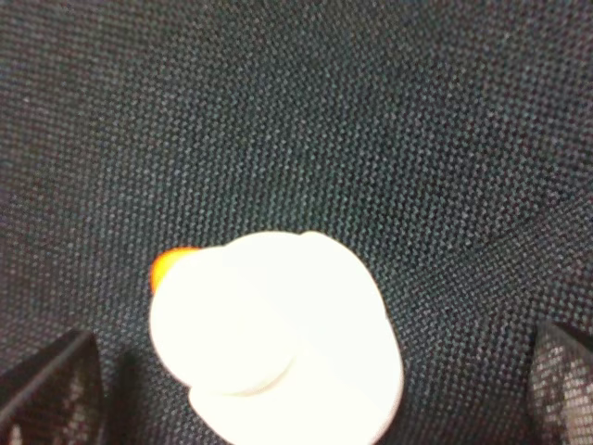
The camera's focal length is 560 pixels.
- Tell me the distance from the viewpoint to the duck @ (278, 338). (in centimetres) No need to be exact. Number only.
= 10
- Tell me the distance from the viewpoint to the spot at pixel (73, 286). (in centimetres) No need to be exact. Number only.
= 14
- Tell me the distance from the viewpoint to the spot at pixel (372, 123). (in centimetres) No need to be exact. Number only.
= 13
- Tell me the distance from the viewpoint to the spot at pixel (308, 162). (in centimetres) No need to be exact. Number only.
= 13
